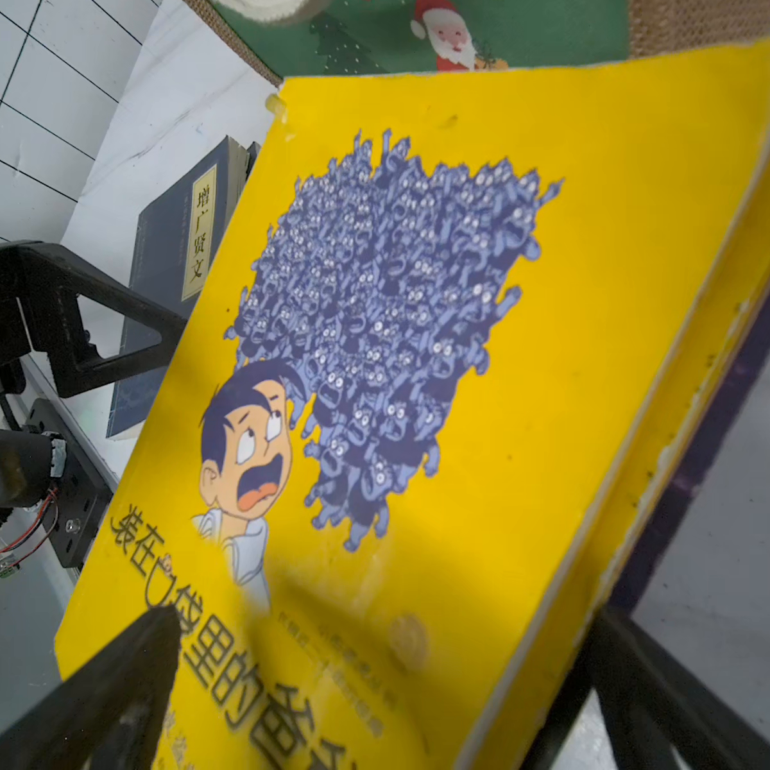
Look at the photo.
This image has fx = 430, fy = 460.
fingertip distance (the yellow title label near (198, 240)) - 27.9 cm
